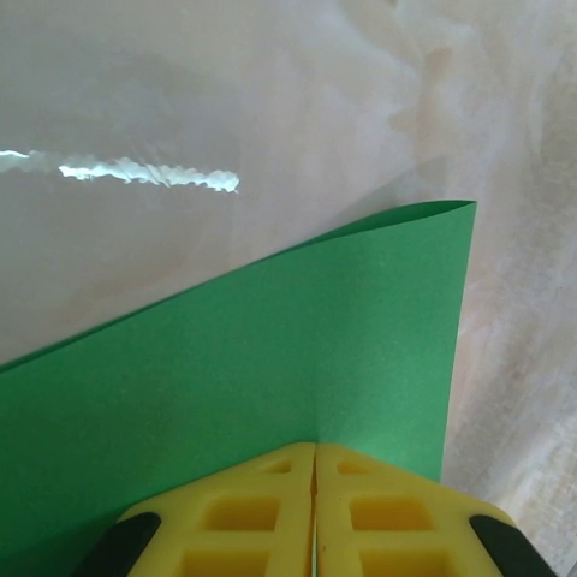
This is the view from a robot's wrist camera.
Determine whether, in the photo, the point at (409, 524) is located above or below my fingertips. Below.
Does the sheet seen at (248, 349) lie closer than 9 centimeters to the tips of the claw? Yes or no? Yes.
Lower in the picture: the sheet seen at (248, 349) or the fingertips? The fingertips.
